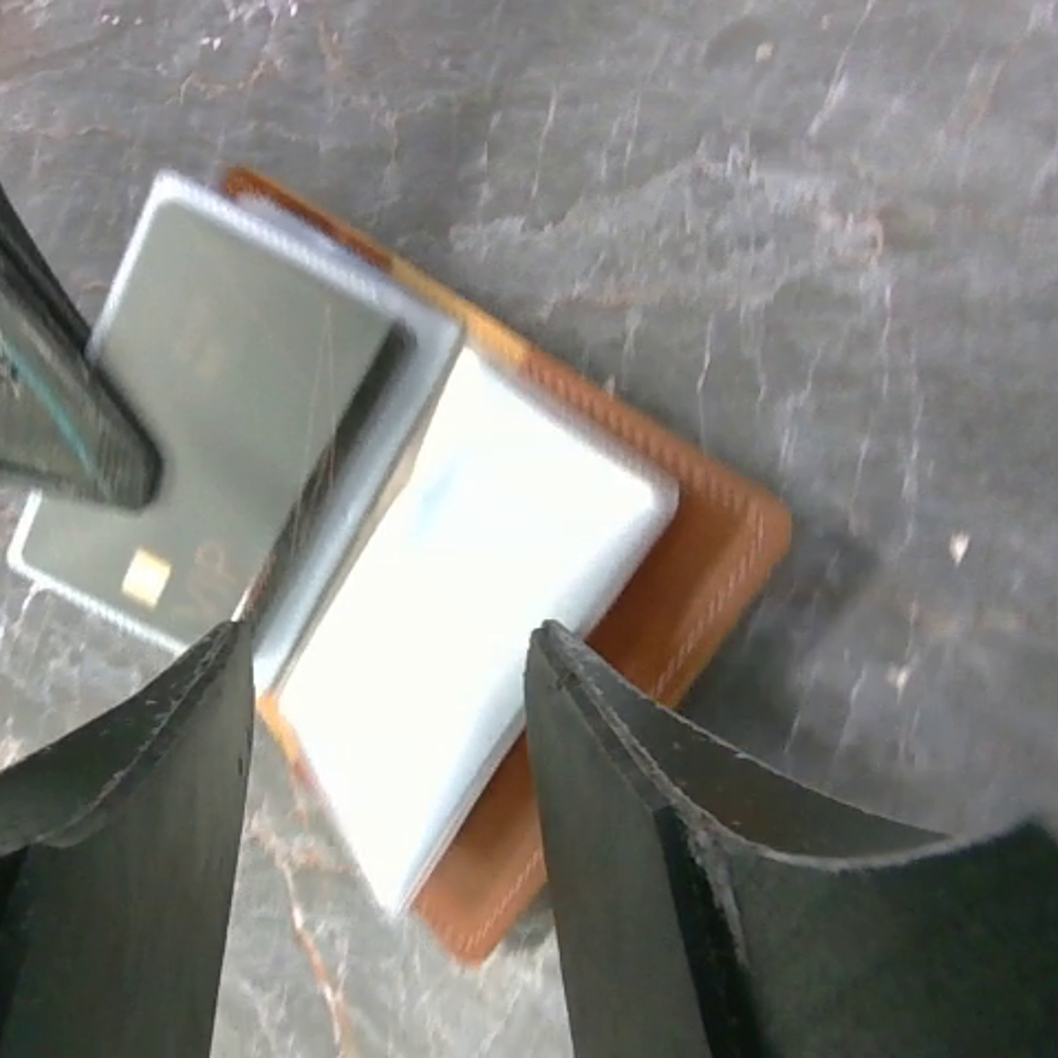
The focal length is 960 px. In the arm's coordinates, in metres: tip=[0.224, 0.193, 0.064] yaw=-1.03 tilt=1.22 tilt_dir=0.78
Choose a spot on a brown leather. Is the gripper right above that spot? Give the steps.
Brown leather: pixel (697, 583)
Spot straight below the gripper: (462, 655)
Gap right in the image ≈ 0.040 m
Gap up in the image ≈ 0.010 m
Image right, in the arm's axes = (cos(yaw), sin(yaw)) = (cos(-1.03), sin(-1.03)) = (0.515, -0.857)
Image up, in the arm's axes = (-sin(yaw), cos(yaw)) = (0.857, 0.515)
Move = gap right × image right + gap up × image up = 0.040 × (0.515, -0.857) + 0.010 × (0.857, 0.515) = (0.029, -0.029) m
Target = tip + move = (0.224, 0.193) + (0.029, -0.029) = (0.253, 0.164) m
Length of the move = √(0.029² + (-0.029)²) = 0.041 m
Lined up (within 0.02 m)? 0.041 ≥ 0.02, so no
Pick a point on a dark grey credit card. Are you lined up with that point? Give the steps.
Dark grey credit card: pixel (243, 353)
Spot straight below the gripper: (462, 655)
Gap right in the image ≈ -0.038 m
Gap up in the image ≈ 0.060 m
Image right, in the arm's axes = (cos(yaw), sin(yaw)) = (cos(-1.03), sin(-1.03)) = (0.515, -0.857)
Image up, in the arm's axes = (-sin(yaw), cos(yaw)) = (0.857, 0.515)
Move = gap right × image right + gap up × image up = -0.038 × (0.515, -0.857) + 0.060 × (0.857, 0.515) = (0.032, 0.063) m
Target = tip + move = (0.224, 0.193) + (0.032, 0.063) = (0.256, 0.256) m
Length of the move = √(0.032² + 0.063²) = 0.071 m
Lined up (within 0.02 m)? 0.071 ≥ 0.02, so no
